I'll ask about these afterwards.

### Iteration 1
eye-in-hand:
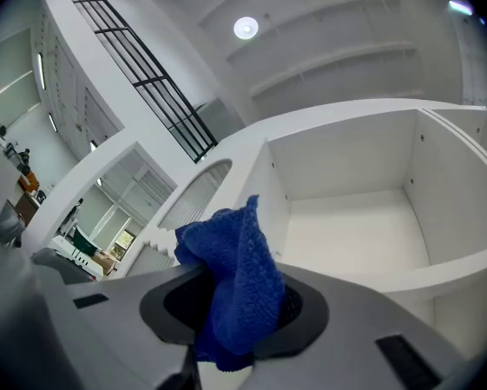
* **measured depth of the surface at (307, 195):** 40 cm
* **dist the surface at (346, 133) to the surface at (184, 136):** 213 cm
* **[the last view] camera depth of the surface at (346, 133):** 24 cm
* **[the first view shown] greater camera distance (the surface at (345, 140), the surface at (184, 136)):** the surface at (184, 136)

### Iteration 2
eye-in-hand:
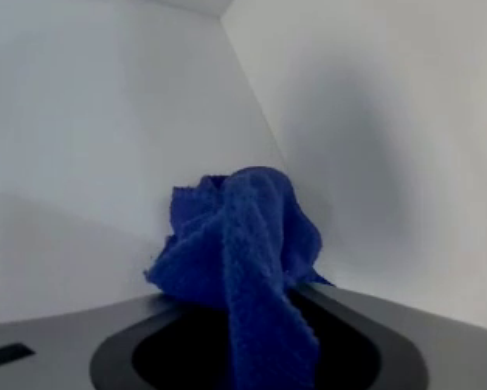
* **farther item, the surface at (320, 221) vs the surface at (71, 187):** the surface at (320, 221)
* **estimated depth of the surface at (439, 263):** 12 cm
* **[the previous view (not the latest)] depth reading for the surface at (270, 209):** 29 cm
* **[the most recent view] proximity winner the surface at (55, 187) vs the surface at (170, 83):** the surface at (55, 187)

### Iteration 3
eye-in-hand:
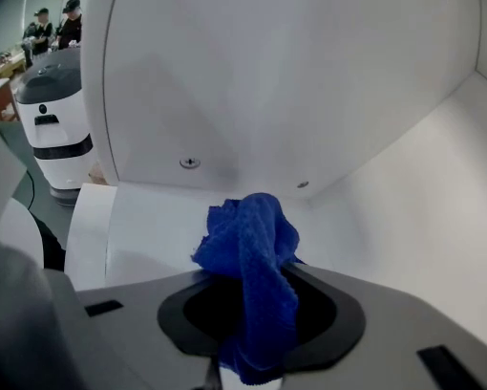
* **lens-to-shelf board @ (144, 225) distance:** 11 cm
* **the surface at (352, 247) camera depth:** 15 cm
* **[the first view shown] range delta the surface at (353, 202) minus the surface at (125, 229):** -380 cm
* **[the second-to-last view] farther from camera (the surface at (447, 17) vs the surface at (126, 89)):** the surface at (126, 89)

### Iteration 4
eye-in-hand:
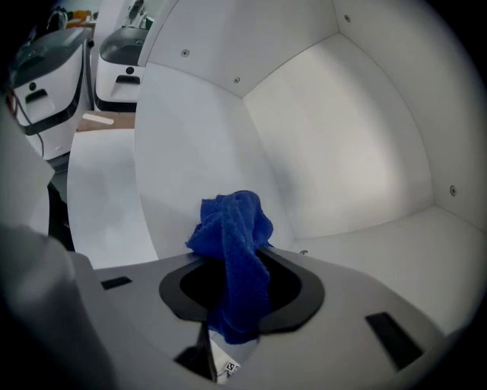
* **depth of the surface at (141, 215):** 10 cm

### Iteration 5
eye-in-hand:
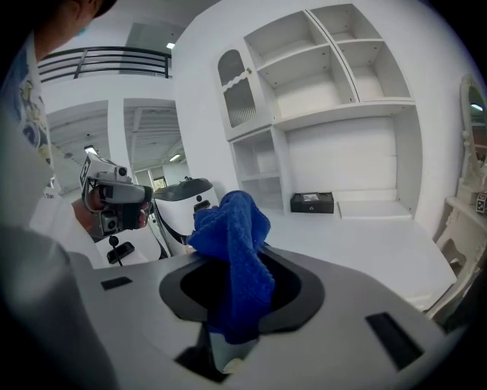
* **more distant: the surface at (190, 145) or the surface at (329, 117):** the surface at (190, 145)
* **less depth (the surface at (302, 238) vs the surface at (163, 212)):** the surface at (302, 238)
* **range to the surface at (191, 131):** 126 cm
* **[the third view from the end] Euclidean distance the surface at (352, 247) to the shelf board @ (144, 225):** 24 cm
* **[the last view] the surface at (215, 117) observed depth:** 100 cm
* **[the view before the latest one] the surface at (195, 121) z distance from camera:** 14 cm
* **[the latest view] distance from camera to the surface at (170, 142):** 315 cm
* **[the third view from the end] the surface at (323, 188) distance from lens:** 19 cm
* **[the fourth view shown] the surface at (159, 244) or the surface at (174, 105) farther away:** the surface at (174, 105)
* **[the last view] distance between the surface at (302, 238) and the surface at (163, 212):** 97 cm
